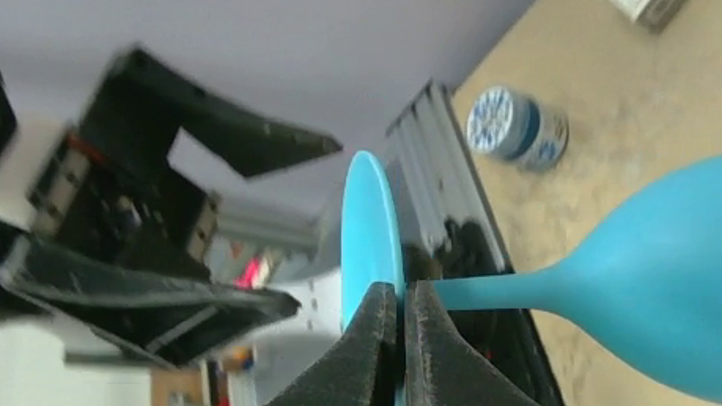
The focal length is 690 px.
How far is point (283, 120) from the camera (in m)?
0.796
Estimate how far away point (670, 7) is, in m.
0.550
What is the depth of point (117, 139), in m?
0.349
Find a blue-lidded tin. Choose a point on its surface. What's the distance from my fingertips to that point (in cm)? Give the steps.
Where the fingertips would meet: pixel (401, 288), depth ≈ 15.0 cm
Blue-lidded tin: pixel (515, 128), depth ≈ 59.0 cm
Forward = object depth − fingertip depth = 59.0 − 15.0 = 44.0 cm
Right of the fingertips ≈ 9.3 cm
Down from the fingertips ≈ -9.3 cm
Total distance = √(forward² + right² + down²) = √(44.0² + 9.3² + (-9.3)²) = 45.9 cm
